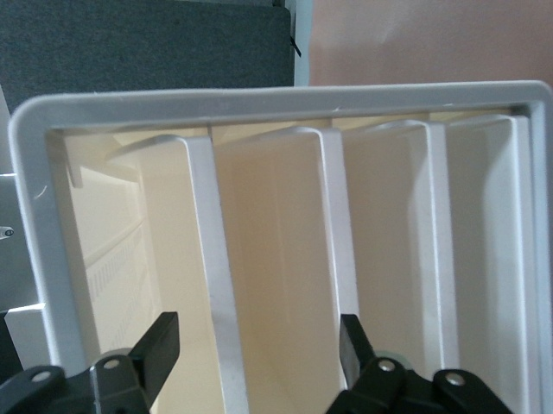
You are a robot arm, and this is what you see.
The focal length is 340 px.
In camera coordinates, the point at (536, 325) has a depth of 8.9 in.
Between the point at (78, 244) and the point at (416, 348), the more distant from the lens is the point at (416, 348).
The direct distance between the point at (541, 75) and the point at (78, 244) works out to 11.5 in.
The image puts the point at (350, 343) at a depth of 5.1 in.
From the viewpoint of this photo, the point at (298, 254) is 9.2 in away.
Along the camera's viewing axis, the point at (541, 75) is 8.6 in out.
